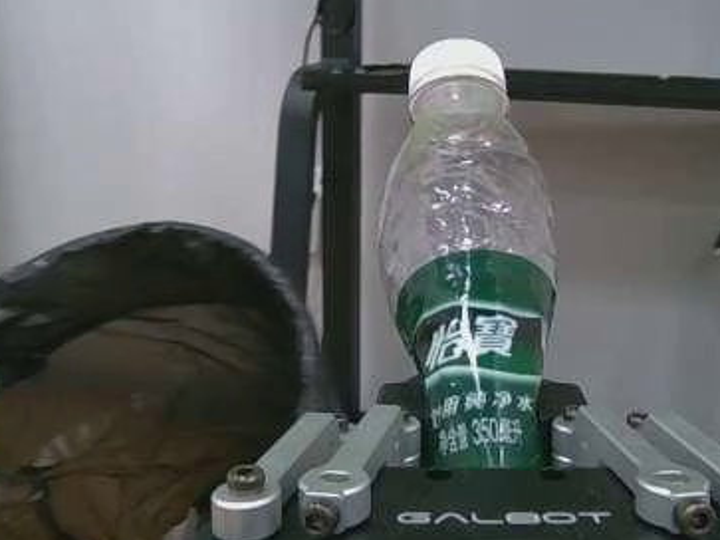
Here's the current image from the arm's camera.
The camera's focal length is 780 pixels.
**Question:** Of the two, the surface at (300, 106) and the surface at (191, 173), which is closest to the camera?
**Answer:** The surface at (300, 106).

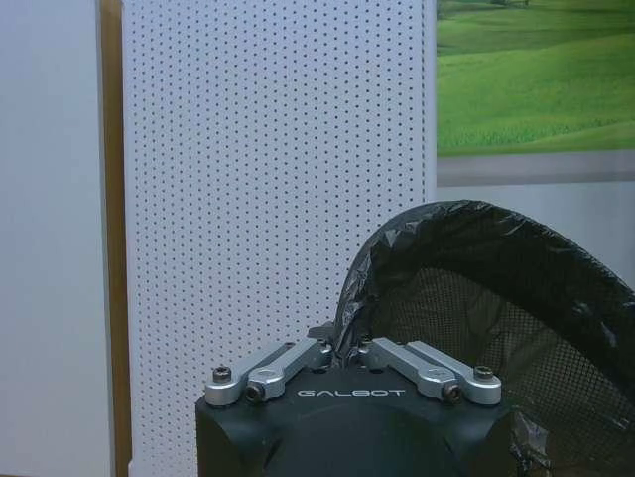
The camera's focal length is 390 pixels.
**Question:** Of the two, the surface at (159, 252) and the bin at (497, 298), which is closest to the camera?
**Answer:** The bin at (497, 298).

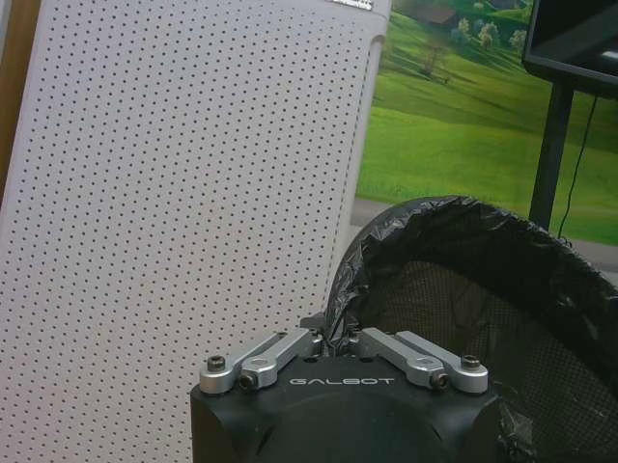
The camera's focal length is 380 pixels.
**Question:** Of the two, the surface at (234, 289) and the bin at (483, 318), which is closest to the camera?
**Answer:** The bin at (483, 318).

